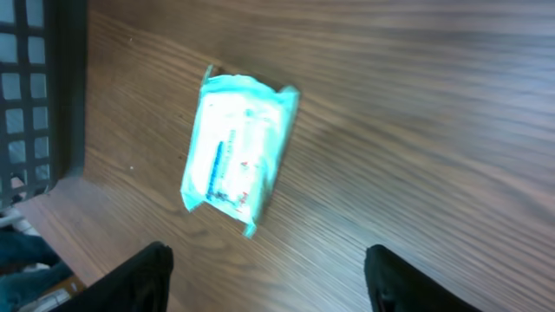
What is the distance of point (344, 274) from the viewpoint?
0.703ft

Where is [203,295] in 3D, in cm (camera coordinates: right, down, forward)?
(-7.9, 15.4, 30.7)

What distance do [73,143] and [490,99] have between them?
1.413ft

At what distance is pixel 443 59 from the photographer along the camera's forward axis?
157 mm

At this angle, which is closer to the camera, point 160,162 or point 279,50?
point 279,50

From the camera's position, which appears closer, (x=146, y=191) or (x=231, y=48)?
(x=231, y=48)

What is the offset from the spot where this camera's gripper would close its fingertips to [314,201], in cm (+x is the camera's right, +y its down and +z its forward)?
(3.0, 0.1, 12.1)

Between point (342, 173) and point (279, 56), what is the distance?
0.316ft

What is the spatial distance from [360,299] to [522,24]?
19.7cm

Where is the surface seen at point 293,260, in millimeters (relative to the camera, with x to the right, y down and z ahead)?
(15, 89, 236)

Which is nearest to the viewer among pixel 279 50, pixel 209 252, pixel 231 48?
pixel 279 50

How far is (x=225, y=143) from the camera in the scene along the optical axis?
21.4 centimetres

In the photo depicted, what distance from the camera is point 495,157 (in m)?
0.15

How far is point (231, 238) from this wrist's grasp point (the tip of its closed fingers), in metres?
0.18

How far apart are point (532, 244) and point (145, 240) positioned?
362 millimetres

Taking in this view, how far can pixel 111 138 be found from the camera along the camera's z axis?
338mm

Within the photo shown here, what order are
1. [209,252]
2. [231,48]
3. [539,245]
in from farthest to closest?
[209,252] → [231,48] → [539,245]

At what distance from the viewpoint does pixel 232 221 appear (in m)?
0.26

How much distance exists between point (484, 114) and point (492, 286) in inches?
4.03

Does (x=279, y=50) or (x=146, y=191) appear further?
(x=146, y=191)

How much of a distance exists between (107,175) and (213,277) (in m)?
0.19

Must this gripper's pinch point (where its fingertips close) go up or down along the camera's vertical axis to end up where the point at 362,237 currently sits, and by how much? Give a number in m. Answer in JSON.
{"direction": "down", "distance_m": 0.025}

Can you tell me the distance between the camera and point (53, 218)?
18.84 inches

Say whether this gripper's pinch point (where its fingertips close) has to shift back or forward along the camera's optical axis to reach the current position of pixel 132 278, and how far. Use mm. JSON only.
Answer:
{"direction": "back", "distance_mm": 25}

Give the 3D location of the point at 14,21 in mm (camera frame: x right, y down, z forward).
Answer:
(-242, -124, 260)

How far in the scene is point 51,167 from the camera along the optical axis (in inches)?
13.45

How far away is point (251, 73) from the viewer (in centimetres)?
22.1
